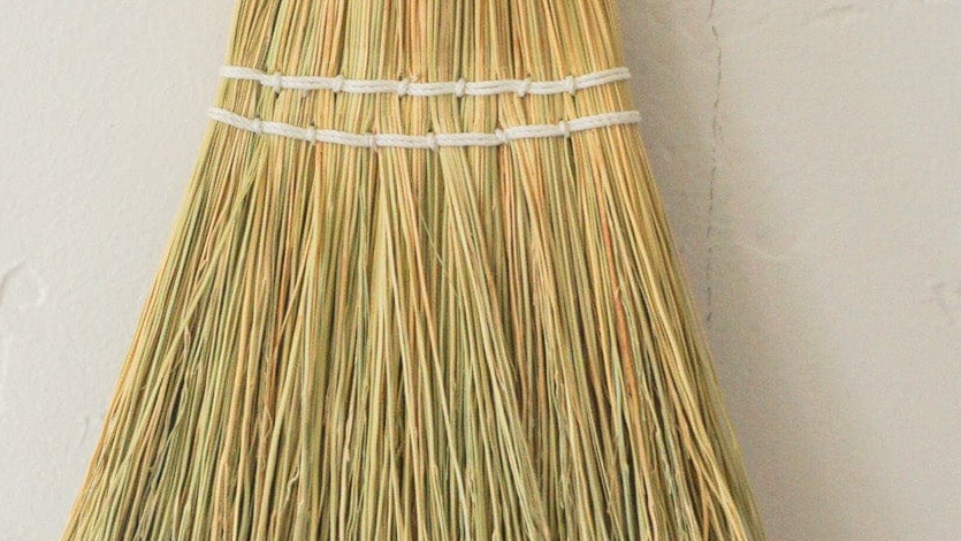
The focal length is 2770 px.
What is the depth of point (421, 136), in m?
0.65
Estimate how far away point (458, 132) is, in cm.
65.4
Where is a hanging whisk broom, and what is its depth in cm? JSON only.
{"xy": [435, 364], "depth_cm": 64.5}
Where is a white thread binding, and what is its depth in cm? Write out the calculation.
Location: (421, 135)
Edges: (208, 112), (633, 121)
Span in pixels = sqrt((633 - 208)^2 + (121 - 112)^2) = 425 px
True span: about 10.0 cm
Depth = focal length * true span / span in pixels = 2770 * 10.0 / 425 = 65.2 cm
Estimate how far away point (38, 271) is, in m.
0.69
